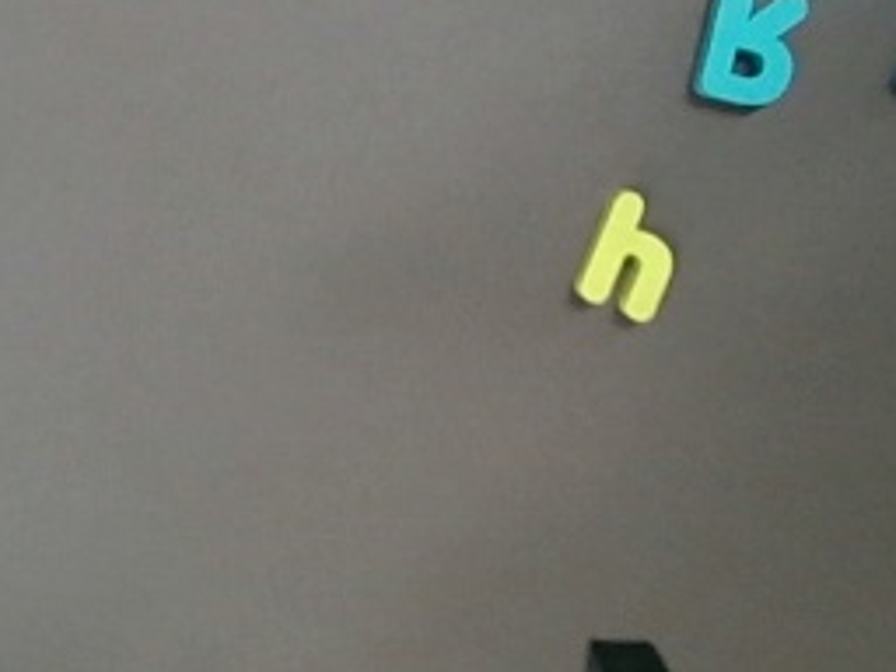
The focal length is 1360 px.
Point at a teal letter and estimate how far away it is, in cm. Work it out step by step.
Position in the image: (747, 64)
Opposite edges: (737, 108), (757, 8)
Size in pixels = √((757 − 737)² + (108 − 8)²) = 102 px
Real size ≈ 2.9 cm
Distance from the camera = focal length × real size / size in pixels = 1360 × 2.9 / 102 = 38.7 cm
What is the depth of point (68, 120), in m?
0.389
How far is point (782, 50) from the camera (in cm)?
38.8
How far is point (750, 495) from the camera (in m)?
0.401
